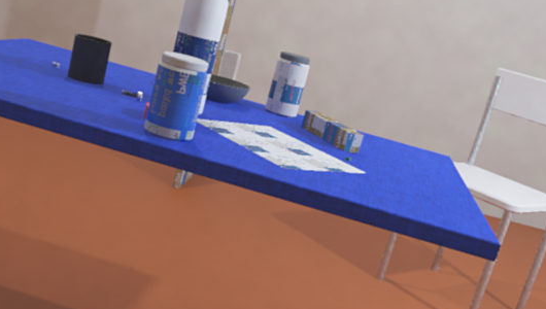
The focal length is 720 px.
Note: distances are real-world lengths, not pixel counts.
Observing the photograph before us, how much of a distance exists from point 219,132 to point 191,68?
0.224m

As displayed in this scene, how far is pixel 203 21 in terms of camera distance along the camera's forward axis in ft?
4.757

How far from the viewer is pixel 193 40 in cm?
145.8

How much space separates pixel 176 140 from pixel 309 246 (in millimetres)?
1722

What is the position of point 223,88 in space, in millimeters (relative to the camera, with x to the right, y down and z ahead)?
(-115, -153, 1669)

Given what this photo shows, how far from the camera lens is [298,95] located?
1757 mm

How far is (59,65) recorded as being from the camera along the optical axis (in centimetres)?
160.9

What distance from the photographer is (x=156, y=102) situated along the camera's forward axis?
1200 mm

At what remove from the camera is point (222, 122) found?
1.490 meters

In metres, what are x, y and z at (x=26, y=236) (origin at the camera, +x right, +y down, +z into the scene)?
(-0.772, 0.256, 2.231)

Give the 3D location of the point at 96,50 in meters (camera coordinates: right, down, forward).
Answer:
(-0.370, -0.217, 1.510)

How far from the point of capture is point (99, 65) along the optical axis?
1.524 m

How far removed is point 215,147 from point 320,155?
0.861ft

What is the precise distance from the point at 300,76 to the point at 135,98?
43.3cm

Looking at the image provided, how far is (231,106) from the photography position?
171.1cm

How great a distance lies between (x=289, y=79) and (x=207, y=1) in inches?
14.27

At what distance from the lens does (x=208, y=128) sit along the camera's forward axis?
139.4cm
